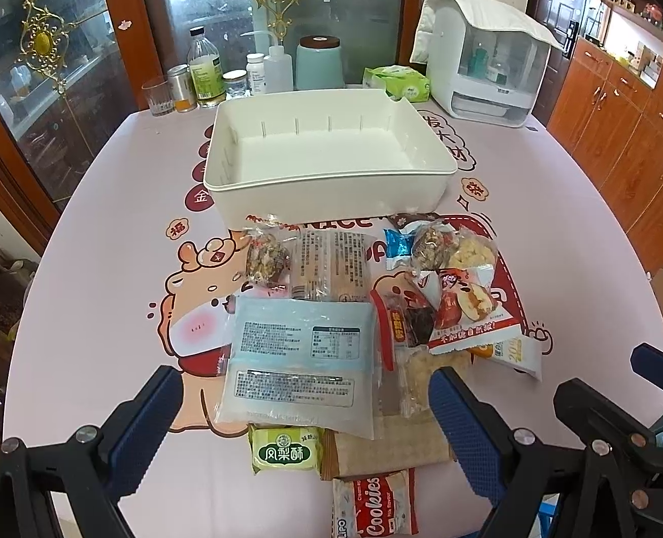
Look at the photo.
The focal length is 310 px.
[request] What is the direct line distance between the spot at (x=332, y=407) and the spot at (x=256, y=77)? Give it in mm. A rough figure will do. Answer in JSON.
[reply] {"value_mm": 671}
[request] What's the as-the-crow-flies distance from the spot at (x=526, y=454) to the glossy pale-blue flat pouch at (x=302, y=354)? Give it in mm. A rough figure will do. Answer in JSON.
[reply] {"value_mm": 230}
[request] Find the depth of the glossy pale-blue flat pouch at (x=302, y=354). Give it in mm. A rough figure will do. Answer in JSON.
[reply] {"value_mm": 273}
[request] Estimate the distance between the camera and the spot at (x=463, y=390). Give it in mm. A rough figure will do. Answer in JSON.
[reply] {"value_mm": 91}
